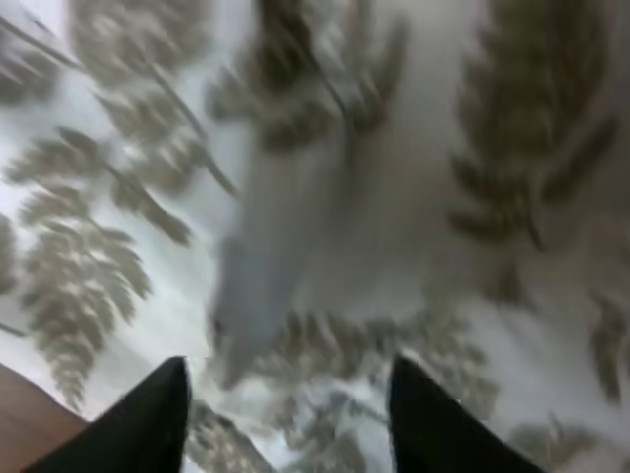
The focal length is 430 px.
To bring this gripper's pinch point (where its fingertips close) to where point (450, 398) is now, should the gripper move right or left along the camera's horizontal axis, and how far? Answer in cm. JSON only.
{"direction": "right", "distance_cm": 3.0}

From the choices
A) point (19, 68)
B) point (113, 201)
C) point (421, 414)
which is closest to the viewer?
point (421, 414)

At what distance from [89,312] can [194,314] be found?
0.037 metres

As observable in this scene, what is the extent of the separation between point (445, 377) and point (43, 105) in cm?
15.8

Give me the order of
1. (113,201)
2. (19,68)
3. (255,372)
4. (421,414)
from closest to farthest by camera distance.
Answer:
(421,414) → (19,68) → (113,201) → (255,372)

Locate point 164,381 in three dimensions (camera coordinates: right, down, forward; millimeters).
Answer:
(-28, 27, 77)

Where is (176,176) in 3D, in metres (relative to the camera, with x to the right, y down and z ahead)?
(-0.040, -0.017, 0.122)

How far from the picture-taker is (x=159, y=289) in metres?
0.142

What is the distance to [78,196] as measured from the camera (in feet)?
0.402

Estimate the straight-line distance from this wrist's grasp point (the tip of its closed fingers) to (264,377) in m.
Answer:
0.063

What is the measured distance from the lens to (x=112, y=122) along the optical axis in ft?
0.365

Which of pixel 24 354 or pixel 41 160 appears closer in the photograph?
pixel 41 160

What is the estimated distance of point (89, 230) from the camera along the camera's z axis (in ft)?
0.427

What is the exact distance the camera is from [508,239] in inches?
5.52

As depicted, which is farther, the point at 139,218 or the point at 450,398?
the point at 139,218

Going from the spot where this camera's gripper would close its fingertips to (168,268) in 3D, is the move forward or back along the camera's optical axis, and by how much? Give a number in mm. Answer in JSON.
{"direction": "forward", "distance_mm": 43}

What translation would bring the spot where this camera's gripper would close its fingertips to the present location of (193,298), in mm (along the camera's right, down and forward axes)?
(-35, -13, 49)

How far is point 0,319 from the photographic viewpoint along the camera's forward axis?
136mm

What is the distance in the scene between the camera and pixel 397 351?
0.516 feet

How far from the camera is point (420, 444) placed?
7.6cm

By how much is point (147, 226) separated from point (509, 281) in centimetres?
12.0

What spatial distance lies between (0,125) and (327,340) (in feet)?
0.392

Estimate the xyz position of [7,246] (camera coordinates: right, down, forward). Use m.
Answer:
(-0.099, 0.003, 0.130)

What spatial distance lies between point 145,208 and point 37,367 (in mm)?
76

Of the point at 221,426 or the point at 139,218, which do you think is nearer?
the point at 139,218

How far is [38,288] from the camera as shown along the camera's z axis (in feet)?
0.453

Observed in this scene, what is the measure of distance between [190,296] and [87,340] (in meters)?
0.043
